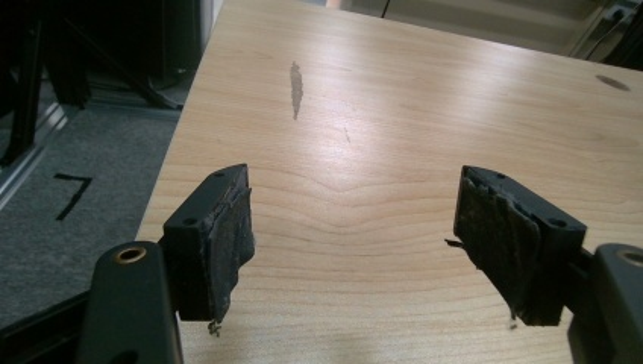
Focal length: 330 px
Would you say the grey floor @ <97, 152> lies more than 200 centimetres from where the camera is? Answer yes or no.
No.
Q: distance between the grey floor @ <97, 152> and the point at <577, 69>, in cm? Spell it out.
One hundred twenty-one centimetres.
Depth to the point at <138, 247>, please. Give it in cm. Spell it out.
Seven centimetres.
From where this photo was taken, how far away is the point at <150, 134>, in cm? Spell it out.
One hundred fourteen centimetres.
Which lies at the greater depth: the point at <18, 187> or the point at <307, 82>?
The point at <18, 187>.
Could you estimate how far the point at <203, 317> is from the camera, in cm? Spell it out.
Seven centimetres.
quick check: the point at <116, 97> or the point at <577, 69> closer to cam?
The point at <577, 69>.
